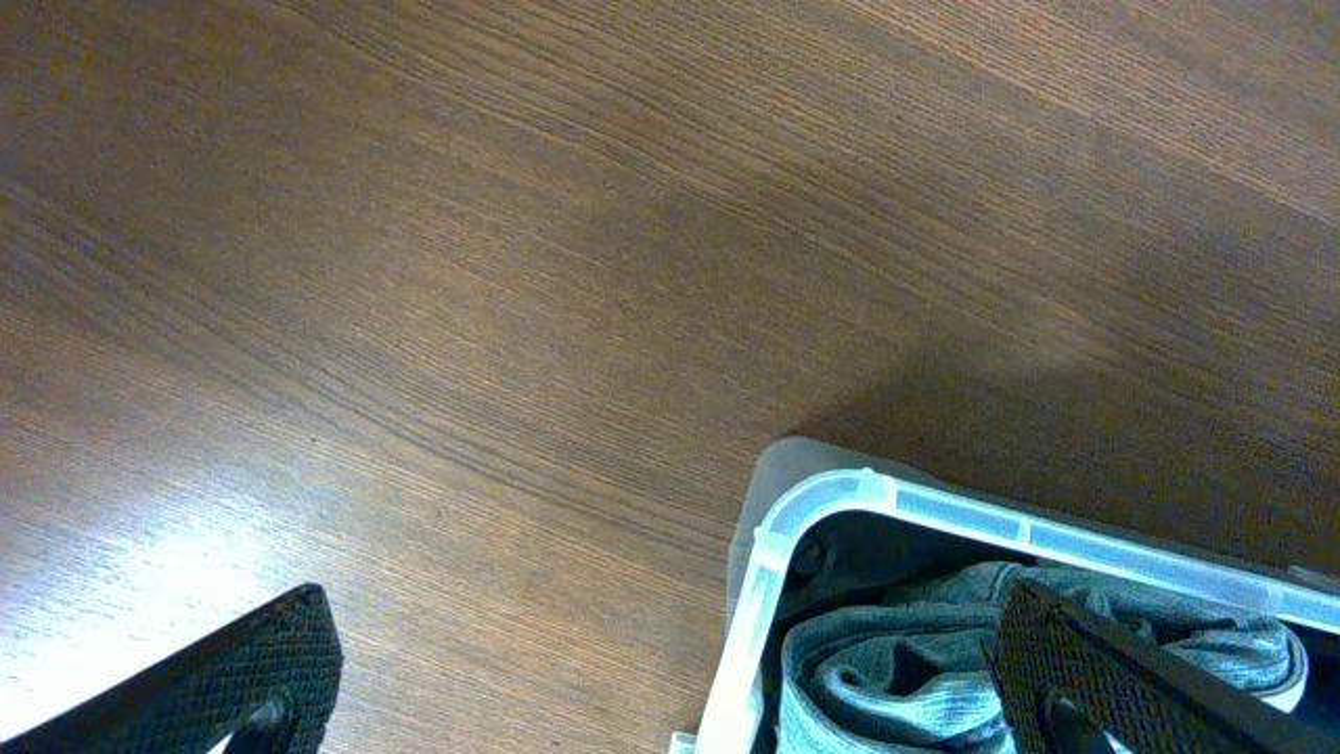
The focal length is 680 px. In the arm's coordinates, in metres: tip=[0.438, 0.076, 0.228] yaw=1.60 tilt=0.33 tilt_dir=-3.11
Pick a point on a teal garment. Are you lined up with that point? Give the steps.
Teal garment: pixel (886, 677)
Spot straight below the gripper: (671, 386)
Offset right in the picture ≈ 0.070 m
Offset up in the picture ≈ -0.074 m
Picture right, in the arm's axes = (cos(yaw), sin(yaw)) = (cos(1.60), sin(1.60)) = (-0.029, 1.000)
Picture up, in the arm's axes = (-sin(yaw), cos(yaw)) = (-1.000, -0.029)
Move = offset right × picture right + offset up × picture up = 0.070 × (-0.029, 1.000) + (-0.074) × (-1.000, -0.029) = (0.072, 0.072) m
New position = tip + move = (0.438, 0.076) + (0.072, 0.072) = (0.510, 0.148) m
Length of the move = √(0.072² + 0.072²) = 0.102 m
Lined up (within 0.02 m)? 0.102 ≥ 0.02, so no
